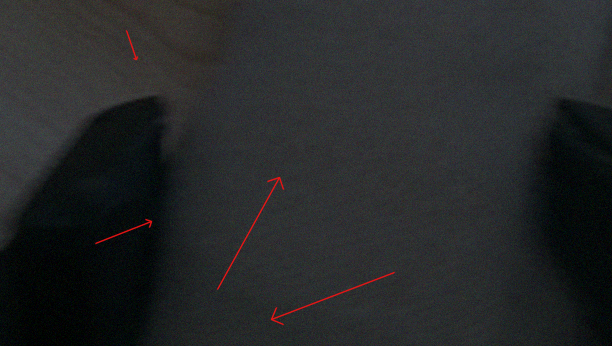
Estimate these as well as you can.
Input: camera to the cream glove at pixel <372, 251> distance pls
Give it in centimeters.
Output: about 8.3 cm
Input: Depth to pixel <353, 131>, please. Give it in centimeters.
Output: about 9.0 cm
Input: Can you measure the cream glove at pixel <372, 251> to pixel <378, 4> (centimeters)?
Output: about 3.8 cm
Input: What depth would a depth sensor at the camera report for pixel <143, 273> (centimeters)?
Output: about 8.1 cm
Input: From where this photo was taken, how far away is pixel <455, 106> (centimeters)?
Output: about 9.2 cm
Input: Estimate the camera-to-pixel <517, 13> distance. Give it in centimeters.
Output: about 9.9 cm
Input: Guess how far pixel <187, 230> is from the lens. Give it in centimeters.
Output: about 8.6 cm
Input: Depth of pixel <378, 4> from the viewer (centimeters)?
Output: about 9.8 cm
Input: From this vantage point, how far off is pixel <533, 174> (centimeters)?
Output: about 9.2 cm
